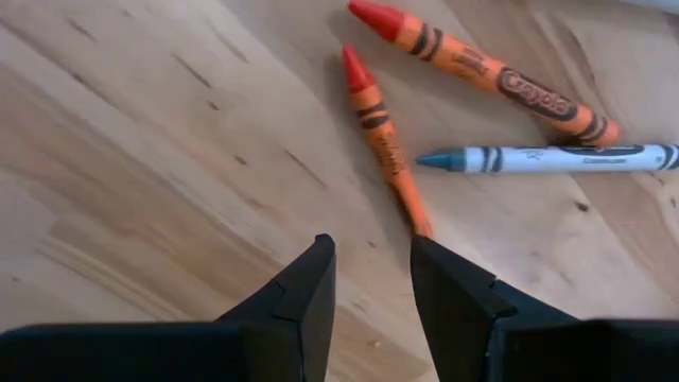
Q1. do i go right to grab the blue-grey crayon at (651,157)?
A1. yes

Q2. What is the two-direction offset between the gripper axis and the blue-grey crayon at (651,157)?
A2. 92 mm to the right, 26 mm up.

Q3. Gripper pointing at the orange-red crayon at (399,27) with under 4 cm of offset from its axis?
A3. no

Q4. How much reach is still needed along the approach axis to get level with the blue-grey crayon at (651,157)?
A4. Approx. 16 mm.

